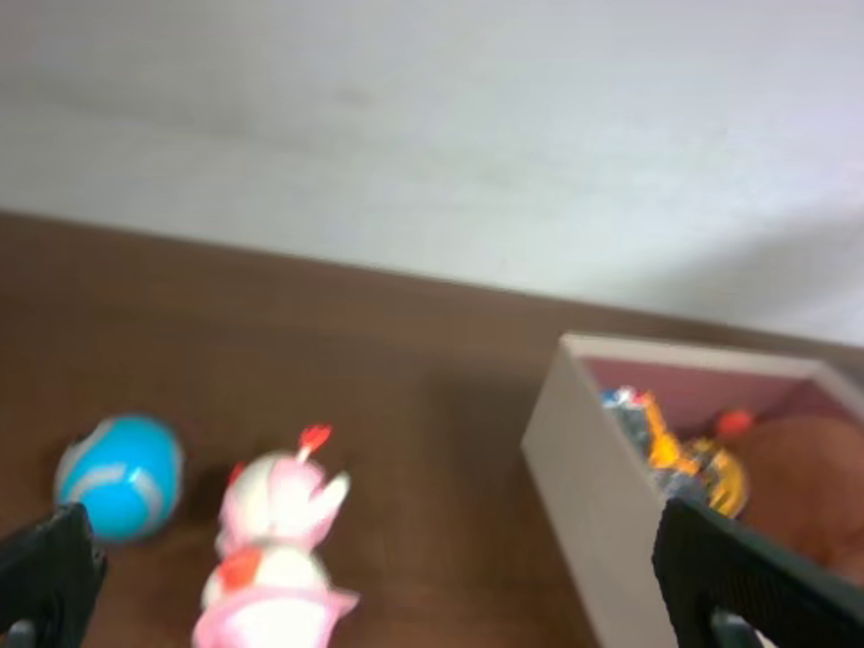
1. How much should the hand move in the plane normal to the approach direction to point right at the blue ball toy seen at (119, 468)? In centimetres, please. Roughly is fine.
12 cm left, 10 cm down
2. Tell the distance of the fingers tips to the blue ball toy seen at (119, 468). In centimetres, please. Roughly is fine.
~21 cm
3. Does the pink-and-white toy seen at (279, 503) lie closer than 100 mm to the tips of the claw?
no
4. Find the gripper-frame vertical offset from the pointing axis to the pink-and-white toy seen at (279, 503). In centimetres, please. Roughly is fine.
12 cm down
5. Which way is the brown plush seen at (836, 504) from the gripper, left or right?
right
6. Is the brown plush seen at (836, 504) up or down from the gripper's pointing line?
down
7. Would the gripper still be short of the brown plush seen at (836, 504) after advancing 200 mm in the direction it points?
no
